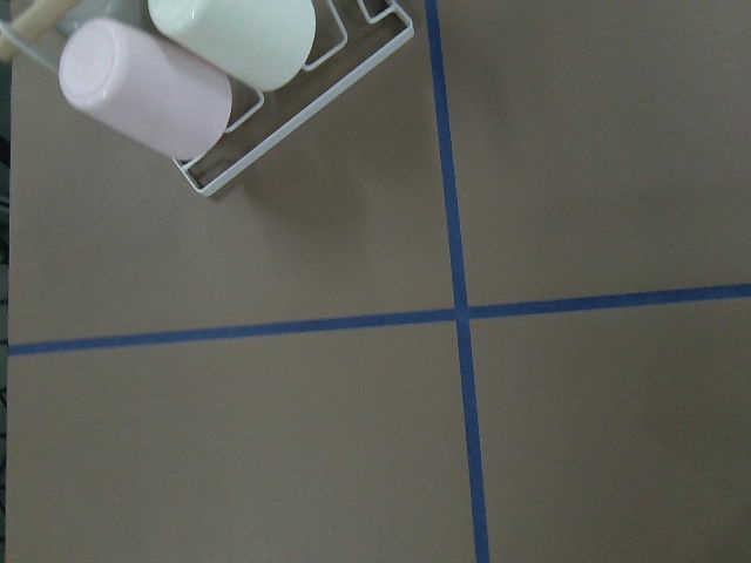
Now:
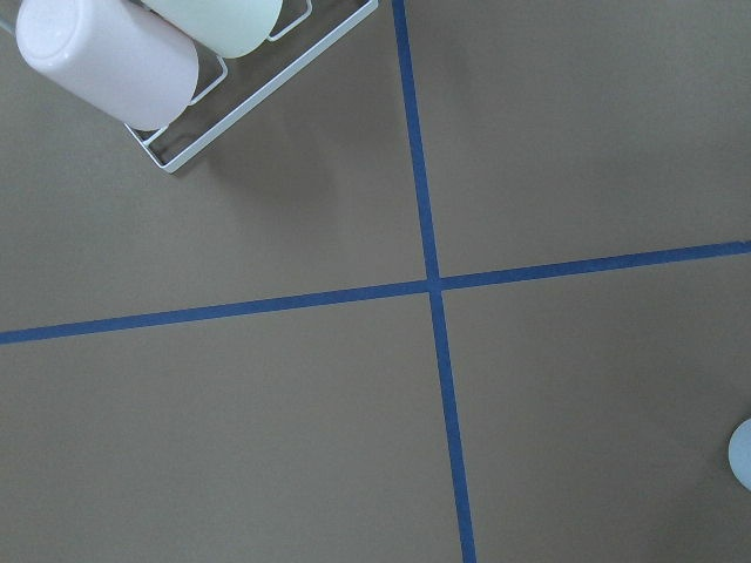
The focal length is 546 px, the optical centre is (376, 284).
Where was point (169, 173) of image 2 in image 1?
[206, 196]
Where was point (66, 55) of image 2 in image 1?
[104, 94]
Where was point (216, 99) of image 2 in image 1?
[252, 126]
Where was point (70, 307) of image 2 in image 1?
[111, 324]
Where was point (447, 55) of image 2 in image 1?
[482, 82]
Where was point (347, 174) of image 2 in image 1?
[378, 200]
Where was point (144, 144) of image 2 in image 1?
[183, 169]
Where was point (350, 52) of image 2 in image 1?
[384, 78]
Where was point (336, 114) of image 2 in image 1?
[368, 140]
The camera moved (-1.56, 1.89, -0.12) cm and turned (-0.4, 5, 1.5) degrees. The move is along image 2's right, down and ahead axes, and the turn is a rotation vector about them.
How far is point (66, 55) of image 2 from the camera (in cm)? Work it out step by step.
In image 1: (104, 94)
Lens distortion: small
Corrected for the turn = (104, 94) rotated by (0.4, -5, -1.5) degrees = (36, 88)
Disparity in y = 88 - 55 = 33 px
Pixels from centre = 88 - 284 = -196 px
Depth = (focal length · move down - pixels from centre · move ahead) / disparity = (546 · 1.89 - (-196) · (-0.12)) / 33 = (1031.94 - 23.52) / 33 = 1008.42 / 33 = 30.6 cm
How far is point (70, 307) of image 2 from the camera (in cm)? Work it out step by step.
In image 1: (111, 324)
Lens distortion: small
Corrected for the turn = (111, 324) rotated by (0.4, -5, -1.5) degrees = (51, 330)
Disparity in y = 330 - 307 = 23 px
Pixels from centre = 330 - 284 = 46 px
Depth = (focal length · move down - pixels from centre · move ahead) / disparity = (546 · 1.89 - 46 · (-0.12)) / 23 = (1031.94 - (-5.52)) / 23 = 1037.46 / 23 = 45.1 cm
